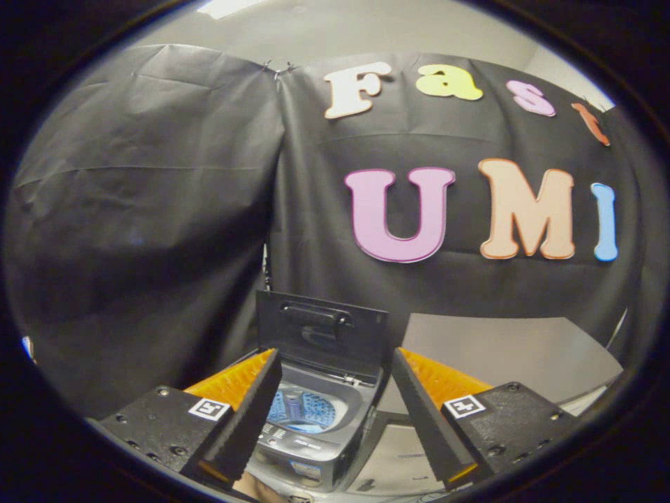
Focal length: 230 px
est. distance pixel (197, 374) to the round tub at (303, 409) = 32.7cm
range delta the round tub at (303, 409) minus the pale table at (518, 357) = 19.2cm
depth of pixel (283, 191) = 68.4cm
pixel (217, 200) z-depth = 53.5cm
line length the pale table at (518, 357) to pixel (283, 191) = 74.6cm
pixel (430, 147) range from camera = 51.7cm
